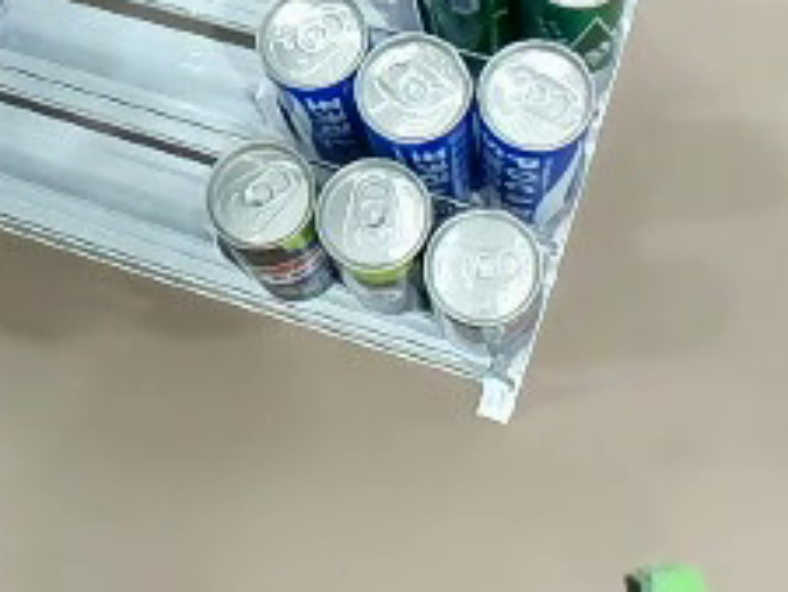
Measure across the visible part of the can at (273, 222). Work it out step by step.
Actual size ≈ 4.2 cm
Edges: (220, 233), (312, 214)
Size in the image = sqrt((312 - 220)^2 + (233 - 214)^2) = 94 px
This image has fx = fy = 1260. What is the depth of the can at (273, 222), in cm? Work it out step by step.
Depth = focal length * actual size / size in the image = 1260 * 4.2 / 94 = 56.3 cm
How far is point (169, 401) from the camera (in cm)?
67.5
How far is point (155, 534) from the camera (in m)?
0.657
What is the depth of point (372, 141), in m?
0.566
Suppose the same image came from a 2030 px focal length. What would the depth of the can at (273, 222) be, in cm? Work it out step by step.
Depth = focal length * actual size / size in the image = 2030 * 4.2 / 94 = 90.7 cm
